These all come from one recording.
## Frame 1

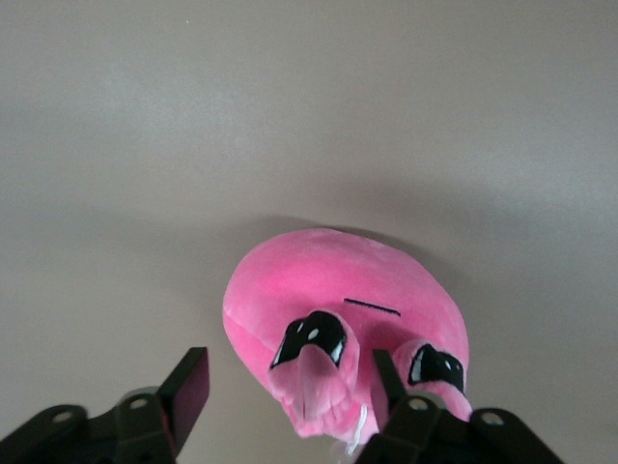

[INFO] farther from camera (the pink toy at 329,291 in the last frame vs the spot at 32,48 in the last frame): The spot at 32,48 in the last frame
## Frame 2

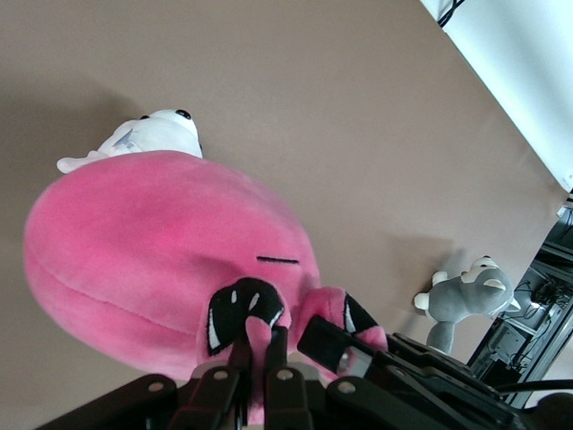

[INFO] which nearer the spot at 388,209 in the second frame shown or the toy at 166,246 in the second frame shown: The toy at 166,246 in the second frame shown
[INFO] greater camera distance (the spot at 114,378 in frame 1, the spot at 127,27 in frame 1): The spot at 114,378 in frame 1
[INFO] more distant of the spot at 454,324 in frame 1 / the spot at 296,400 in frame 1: The spot at 454,324 in frame 1
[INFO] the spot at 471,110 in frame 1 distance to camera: 320 mm
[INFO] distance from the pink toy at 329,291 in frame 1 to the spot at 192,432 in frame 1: 284 mm
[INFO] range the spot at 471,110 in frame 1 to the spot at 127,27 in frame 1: 301 mm
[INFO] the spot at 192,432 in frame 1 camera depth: 399 mm
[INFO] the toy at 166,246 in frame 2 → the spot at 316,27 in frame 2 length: 478 mm
